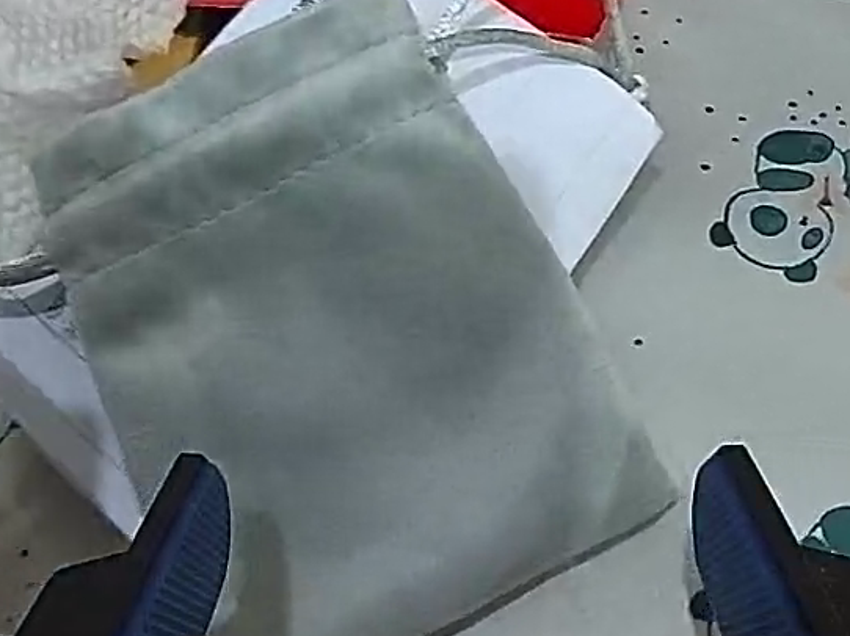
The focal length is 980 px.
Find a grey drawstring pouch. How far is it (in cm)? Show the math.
Pixel: (311, 279)
Opposite edges: (183, 72), (458, 625)
Apparent span = √((458 - 183)² + (625 - 72)²) = 618 px
True span ≈ 9.4 cm
Distance from the camera = focal length · true span / apparent span = 980 · 9.4 / 618 = 14.9 cm
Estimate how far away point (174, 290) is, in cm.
14.4
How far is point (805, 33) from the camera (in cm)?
19.5
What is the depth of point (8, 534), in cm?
15.6
